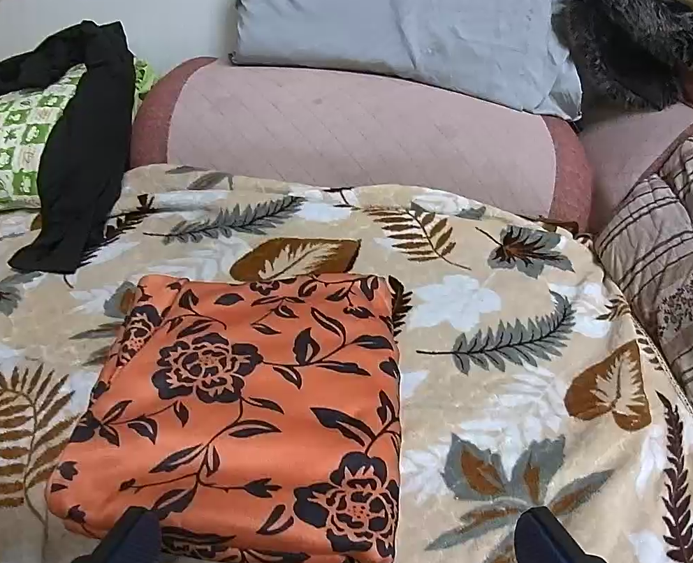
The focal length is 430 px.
What's the distance from my viewpoint to the surface at (506, 137)? Answer: Approximately 0.659 metres.
What's the distance from my viewpoint to the surface at (450, 376)? Answer: Approximately 0.394 metres.
What's the distance from my viewpoint to the surface at (404, 265)? Answer: Approximately 0.539 metres.
What's the distance from my viewpoint to the surface at (295, 461)? Answer: Approximately 0.250 metres.
What's the distance from my viewpoint to the surface at (675, 275)? Answer: Approximately 0.486 metres.
What's the distance from my viewpoint to the surface at (56, 439)? Answer: Approximately 0.273 metres.
Distance of the surface at (550, 115) from camera < 0.4 metres? Answer: no
